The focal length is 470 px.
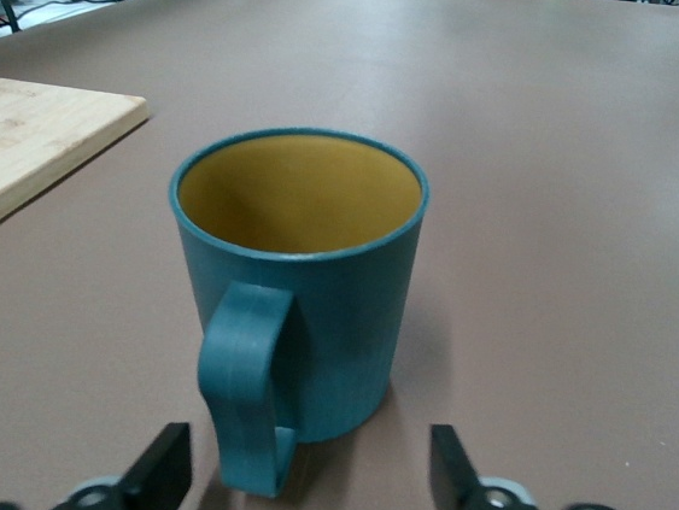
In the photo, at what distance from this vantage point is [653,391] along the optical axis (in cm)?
20.2

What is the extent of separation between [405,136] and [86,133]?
0.250 m

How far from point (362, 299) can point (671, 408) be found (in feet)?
0.515

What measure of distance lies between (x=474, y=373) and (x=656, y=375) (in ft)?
0.277

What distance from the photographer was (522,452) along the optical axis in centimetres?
17.6

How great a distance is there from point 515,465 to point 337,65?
1.613ft

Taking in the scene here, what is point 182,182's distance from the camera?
0.144 meters

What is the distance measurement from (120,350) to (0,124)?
0.247 m

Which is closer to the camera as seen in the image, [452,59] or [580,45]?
[452,59]

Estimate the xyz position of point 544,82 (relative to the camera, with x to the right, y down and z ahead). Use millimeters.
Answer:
(242, -203, 549)

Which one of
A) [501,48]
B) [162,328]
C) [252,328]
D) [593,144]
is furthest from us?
[501,48]

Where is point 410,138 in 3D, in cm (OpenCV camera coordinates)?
(6.1, -10.0, 40.1)

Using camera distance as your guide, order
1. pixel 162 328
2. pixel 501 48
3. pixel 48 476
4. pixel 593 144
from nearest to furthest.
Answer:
pixel 48 476 → pixel 162 328 → pixel 593 144 → pixel 501 48

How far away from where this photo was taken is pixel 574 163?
378mm

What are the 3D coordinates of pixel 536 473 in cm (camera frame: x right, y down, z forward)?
(7.2, 8.1, 17.0)

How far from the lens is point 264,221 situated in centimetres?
18.8

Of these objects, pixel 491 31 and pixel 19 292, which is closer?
pixel 19 292

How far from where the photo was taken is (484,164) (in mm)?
368

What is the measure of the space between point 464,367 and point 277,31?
1.993ft

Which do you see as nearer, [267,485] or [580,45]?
[267,485]

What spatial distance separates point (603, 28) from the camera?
32.13 inches

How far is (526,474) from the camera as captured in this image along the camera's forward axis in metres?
0.169

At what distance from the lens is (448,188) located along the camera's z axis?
33.5 cm
